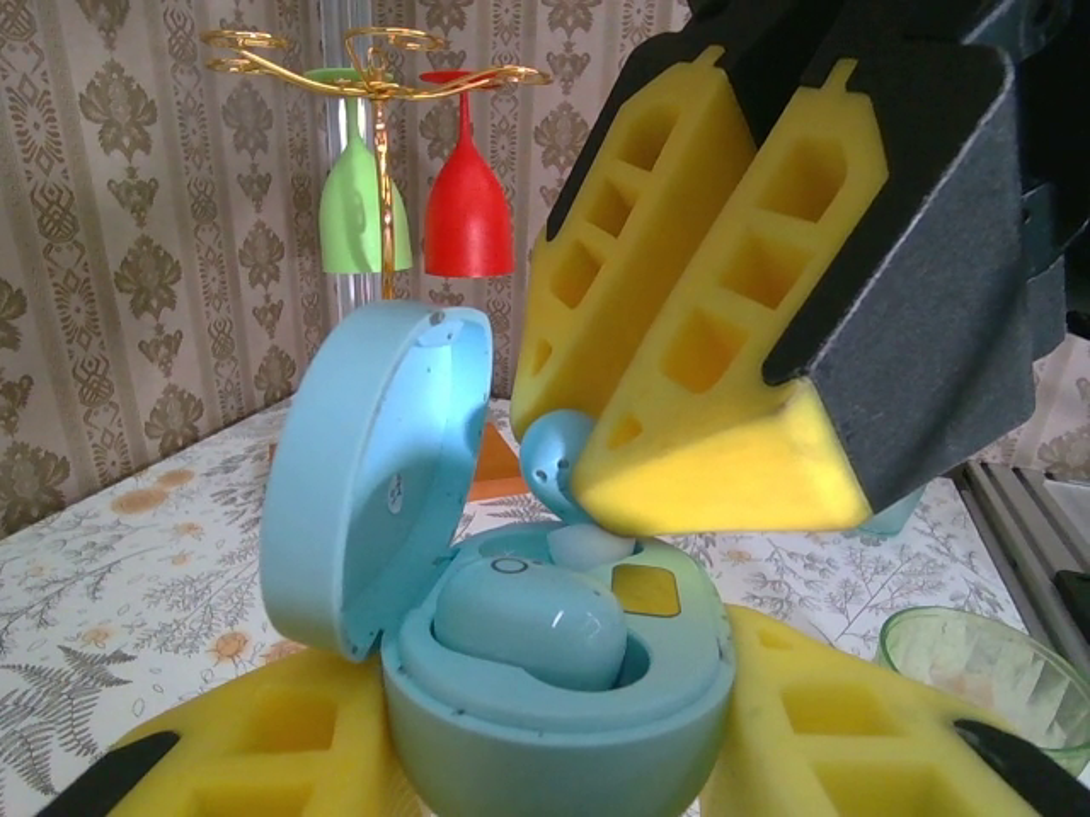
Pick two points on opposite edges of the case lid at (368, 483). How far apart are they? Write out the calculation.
True span ≈ 3.9 cm
Edge pixels: (319, 647), (422, 305)
Apparent span = √((422 − 319)² + (647 − 305)²) = 357 px
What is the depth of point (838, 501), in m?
0.09
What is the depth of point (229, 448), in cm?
63.2
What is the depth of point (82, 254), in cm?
51.8
